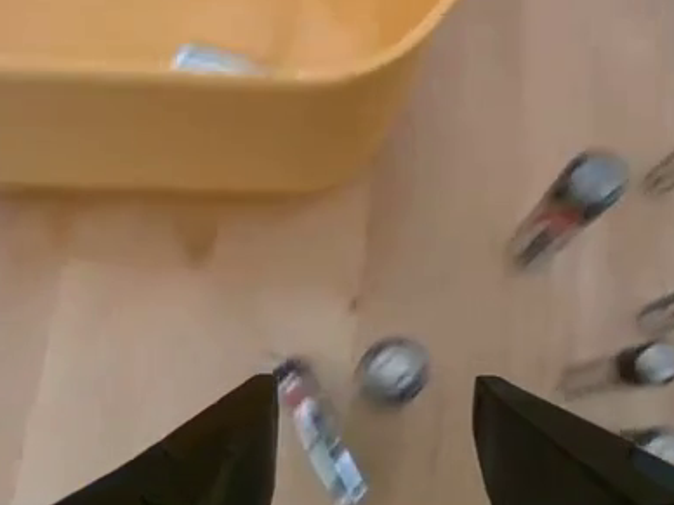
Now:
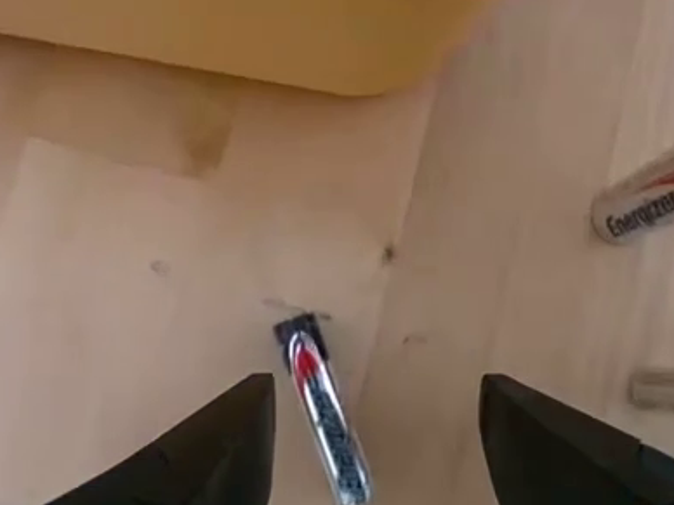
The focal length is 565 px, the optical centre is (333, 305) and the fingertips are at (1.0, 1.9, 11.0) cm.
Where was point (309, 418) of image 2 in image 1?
[302, 443]
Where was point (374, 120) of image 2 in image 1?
[328, 206]
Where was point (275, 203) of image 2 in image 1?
[259, 280]
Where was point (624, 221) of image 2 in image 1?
[526, 252]
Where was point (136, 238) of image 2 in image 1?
[156, 321]
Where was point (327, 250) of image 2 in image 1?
[304, 309]
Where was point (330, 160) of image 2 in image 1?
[298, 241]
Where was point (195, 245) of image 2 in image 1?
[201, 320]
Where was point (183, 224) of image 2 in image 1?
[190, 306]
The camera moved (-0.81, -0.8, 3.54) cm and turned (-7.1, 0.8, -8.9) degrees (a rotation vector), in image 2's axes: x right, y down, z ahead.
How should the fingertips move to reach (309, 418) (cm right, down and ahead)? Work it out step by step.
In image 1: (302, 443)
Lens distortion: small
Without the rotation = (302, 443) rotated by (7.1, -0.8, 8.9) degrees = (280, 364)
Disparity in y = 364 - 418 = -54 px
Pixels from centre = 364 - 305 = 59 px
Depth = (focal length × move down - pixels from centre × move ahead) / disparity = (565 × (-0.8) - 59 × 3.54) / (-54) = (-452 - 208.86) / (-54) = -660.86 / (-54) = 12.2 cm
Right of the camera = (x - centre x) × depth / focal length = (309 - 333) × 12.2 / 565 = -0.5 cm
Down from the camera = (y - centre y) × depth / focal length = (418 - 305) × 12.2 / 565 = 2.4 cm
From the fingertips = (right, down, depth) - fingertips = (-0.5, 2.4, 12.2) - (1.0, 1.9, 11.0) = (-1.5, 0.5, 1.2) cm
Is that point where the fingertips would close? maybe
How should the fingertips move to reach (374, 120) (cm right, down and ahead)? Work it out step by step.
In image 1: (328, 206)
Lens distortion: small
Without the rotation = (328, 206) rotated by (7.1, -0.8, 8.9) degrees = (341, 132)
Disparity in x = 341 - 374 = -33 px
Pixels from centre = 341 - 333 = 8 px
Depth = (focal length × move right - pixels from centre × move ahead) / disparity = (565 × (-0.81) - 8 × 3.54) / (-33) = (-457.65 - 28.32) / (-33) = -485.97 / (-33) = 14.7 cm
Right of the camera = (x - centre x) × depth / focal length = (374 - 333) × 14.7 / 565 = 1.1 cm
Down from the camera = (y - centre y) × depth / focal length = (120 - 305) × 14.7 / 565 = -4.8 cm
From the fingertips = (right, down, depth) - fingertips = (1.1, -4.8, 14.7) - (1.0, 1.9, 11.0) = (0.1, -6.7, 3.7) cm
Is that point where the fingertips would close? no
